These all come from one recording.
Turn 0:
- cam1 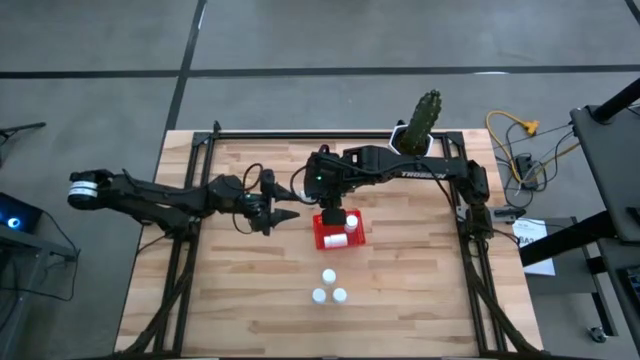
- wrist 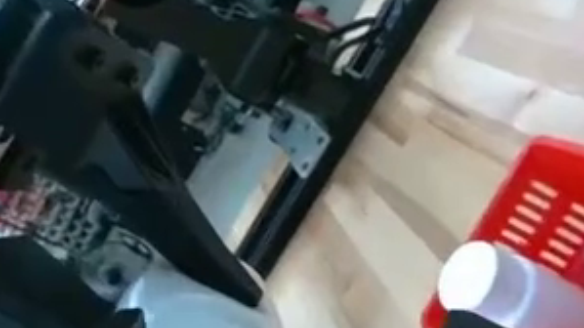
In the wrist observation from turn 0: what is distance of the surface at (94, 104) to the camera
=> approximately 15.3 cm
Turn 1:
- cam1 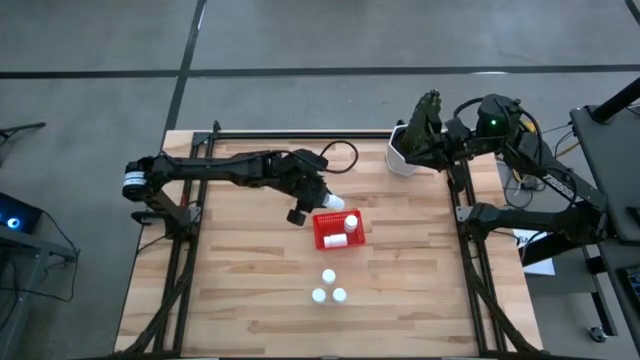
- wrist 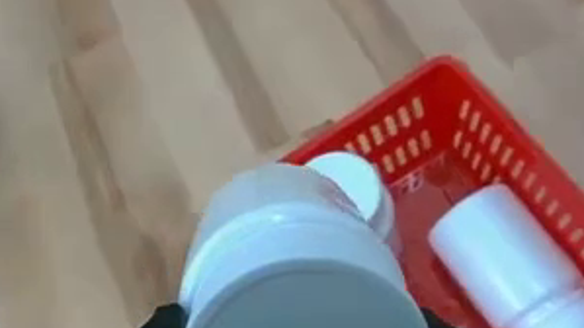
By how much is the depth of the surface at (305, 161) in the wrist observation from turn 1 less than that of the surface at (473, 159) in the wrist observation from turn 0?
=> 18.2 cm
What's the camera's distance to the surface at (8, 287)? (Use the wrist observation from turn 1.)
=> approximately 35.0 cm
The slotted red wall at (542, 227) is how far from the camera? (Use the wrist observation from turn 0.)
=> approximately 33.6 cm
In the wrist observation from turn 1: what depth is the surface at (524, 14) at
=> approximately 34.2 cm
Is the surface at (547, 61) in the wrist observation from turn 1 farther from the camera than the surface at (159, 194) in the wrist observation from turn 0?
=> yes
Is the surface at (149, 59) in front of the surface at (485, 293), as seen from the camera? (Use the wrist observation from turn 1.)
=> no
